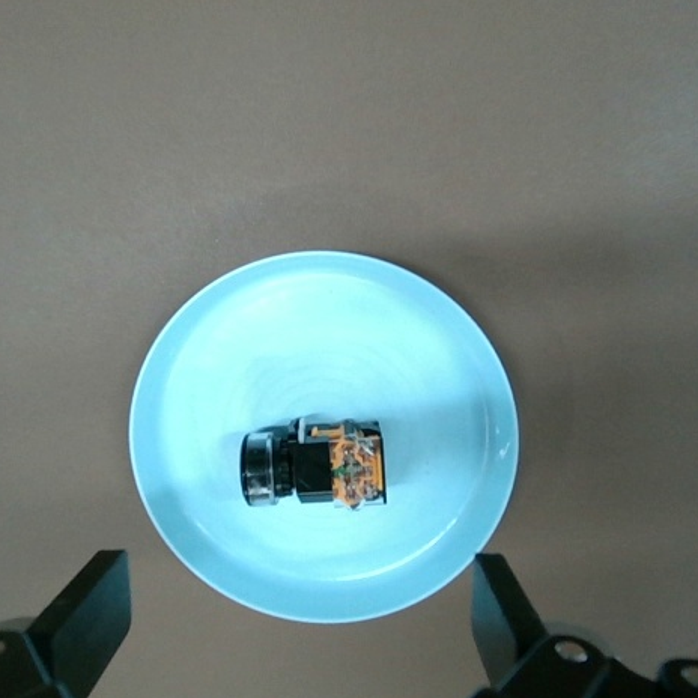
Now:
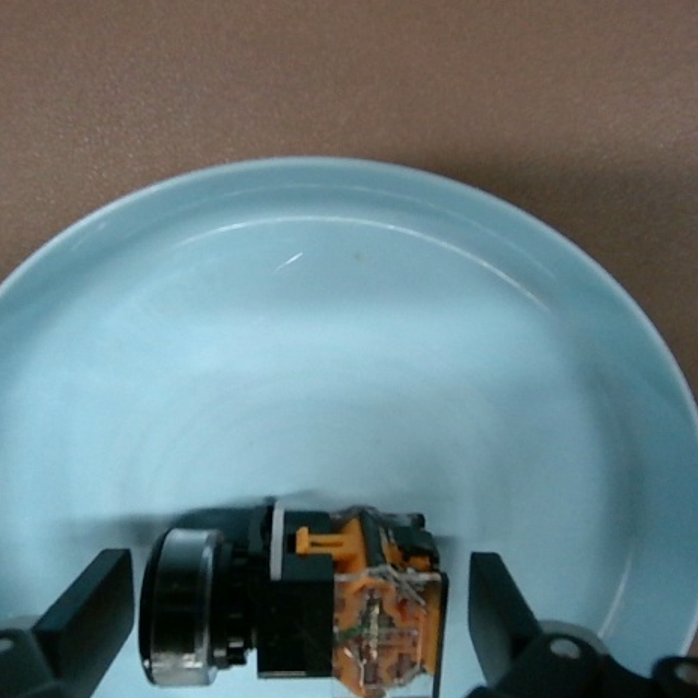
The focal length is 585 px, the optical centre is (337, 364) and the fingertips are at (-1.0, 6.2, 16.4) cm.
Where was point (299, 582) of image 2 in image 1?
[312, 443]
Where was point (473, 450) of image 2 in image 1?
[401, 386]
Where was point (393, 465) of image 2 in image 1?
[360, 396]
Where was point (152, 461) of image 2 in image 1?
[238, 403]
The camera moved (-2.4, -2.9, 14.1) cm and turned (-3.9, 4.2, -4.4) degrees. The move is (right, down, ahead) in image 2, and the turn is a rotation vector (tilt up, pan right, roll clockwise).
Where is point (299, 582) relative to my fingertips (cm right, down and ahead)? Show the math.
Same point in image 1: (312, 443)
Lens distortion: small
With the camera's turn undone = (312, 443) rotated by (3.9, -4.2, 4.4) degrees = (265, 399)
Shift in y = 399 − 582 = -183 px
Pixels from centre = 399 − 364 = 35 px
Depth = (focal length × move down − pixels from centre × move ahead) / shift = (585 × (-2.9) − 35 × 14.1) / (-183) = (-1696.5 − 493.5) / (-183) = -2190 / (-183) = 12.0 cm
Right of the camera = (x − centre x) × depth / focal length = (299 − 337) × 12.0 / 585 = -0.8 cm
Down from the camera = (y − centre y) × depth / focal length = (582 − 364) × 12.0 / 585 = 4.5 cm
From the fingertips = (right, down, depth) − fingertips = (-0.8, 4.5, 12.0) − (-1.0, 6.2, 16.4) = (0.2, -1.7, -4.4) cm
Between the fingers? no
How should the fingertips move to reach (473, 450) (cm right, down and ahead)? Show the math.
Same point in image 1: (401, 386)
Lens distortion: small
With the camera's turn undone = (401, 386) rotated by (3.9, -4.2, 4.4) degrees = (358, 349)
Shift in x = 358 − 473 = -115 px
Pixels from centre = 358 − 337 = 21 px
Depth = (focal length × move right − pixels from centre × move ahead) / shift = (585 × (-2.4) − 21 × 14.1) / (-115) = (-1404 − 296.1) / (-115) = -1700.1 / (-115) = 14.8 cm
Right of the camera = (x − centre x) × depth / focal length = (473 − 337) × 14.8 / 585 = 3.4 cm
Down from the camera = (y − centre y) × depth / focal length = (450 − 364) × 14.8 / 585 = 2.2 cm
From the fingertips = (right, down, depth) − fingertips = (3.4, 2.2, 14.8) − (-1.0, 6.2, 16.4) = (4.4, -4.0, -1.6) cm
Between the fingers? no
